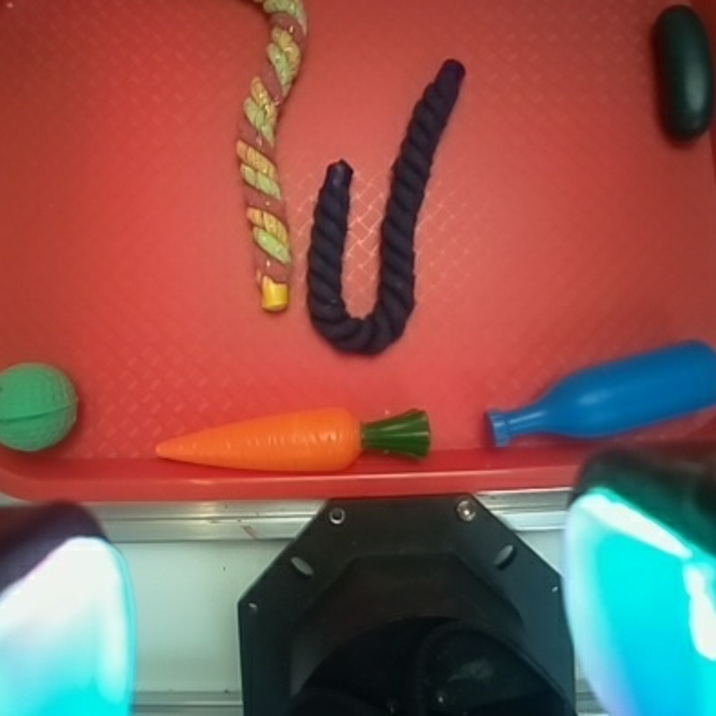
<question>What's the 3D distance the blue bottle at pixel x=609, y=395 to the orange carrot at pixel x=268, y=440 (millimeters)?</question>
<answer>158 mm</answer>
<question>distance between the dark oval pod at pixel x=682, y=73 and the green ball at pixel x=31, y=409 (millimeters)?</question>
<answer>360 mm</answer>
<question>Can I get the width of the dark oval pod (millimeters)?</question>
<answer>27 mm</answer>
